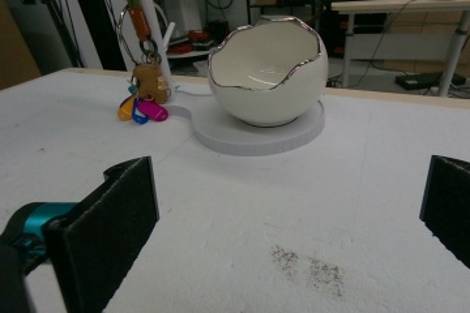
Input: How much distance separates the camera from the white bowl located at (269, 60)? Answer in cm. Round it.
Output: Roughly 36 cm.
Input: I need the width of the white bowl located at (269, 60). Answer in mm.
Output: Roughly 121 mm.
